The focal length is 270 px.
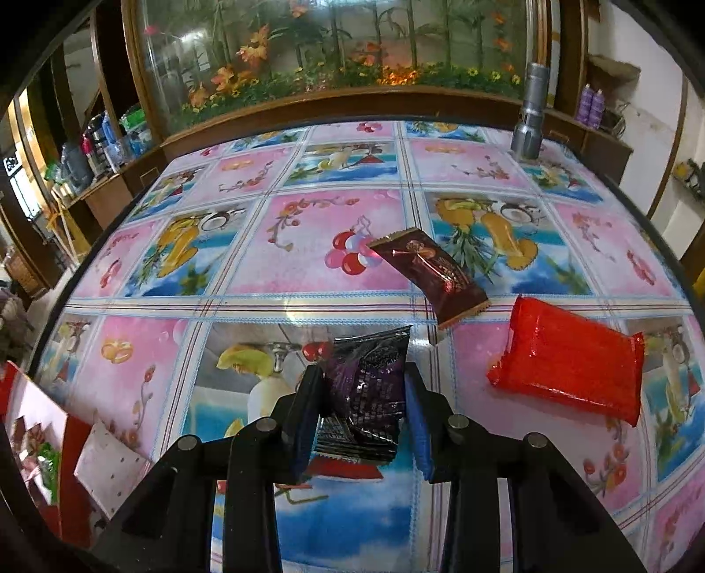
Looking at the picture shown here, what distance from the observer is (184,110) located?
82.0 centimetres

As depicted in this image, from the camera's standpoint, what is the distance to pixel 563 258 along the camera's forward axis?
0.560ft

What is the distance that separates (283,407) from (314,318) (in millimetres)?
73

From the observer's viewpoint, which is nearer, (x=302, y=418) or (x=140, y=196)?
(x=302, y=418)

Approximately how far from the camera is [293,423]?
0.076m

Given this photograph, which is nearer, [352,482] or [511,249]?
[352,482]

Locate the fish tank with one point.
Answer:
[335, 49]

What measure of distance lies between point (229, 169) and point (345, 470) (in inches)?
15.34

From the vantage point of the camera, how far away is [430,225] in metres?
0.200

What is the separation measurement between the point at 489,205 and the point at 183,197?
1.219ft

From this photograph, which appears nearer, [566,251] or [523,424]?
[523,424]

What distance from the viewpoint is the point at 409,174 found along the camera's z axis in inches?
10.11

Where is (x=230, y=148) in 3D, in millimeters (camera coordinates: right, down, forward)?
(-223, -267, 371)

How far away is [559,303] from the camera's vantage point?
14.6 cm

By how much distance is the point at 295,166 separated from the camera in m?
0.295

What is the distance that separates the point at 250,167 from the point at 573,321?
38.7cm

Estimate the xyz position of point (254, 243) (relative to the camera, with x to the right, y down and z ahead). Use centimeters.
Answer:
(-8.5, -4.8, 20.4)

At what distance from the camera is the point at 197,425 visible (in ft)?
0.384
